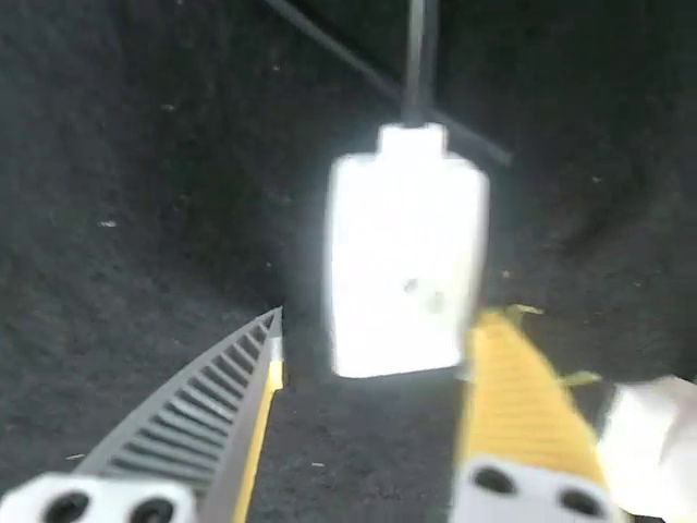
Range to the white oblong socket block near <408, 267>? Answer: 9.8cm
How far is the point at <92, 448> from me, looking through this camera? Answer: 13.3cm
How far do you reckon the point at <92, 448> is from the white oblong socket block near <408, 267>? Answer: 10.0cm
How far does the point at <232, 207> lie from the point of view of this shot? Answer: 10.9cm
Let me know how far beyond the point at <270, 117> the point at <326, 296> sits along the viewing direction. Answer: 2.1cm
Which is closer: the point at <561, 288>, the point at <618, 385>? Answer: The point at <561, 288>
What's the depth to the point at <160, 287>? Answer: 11.5cm
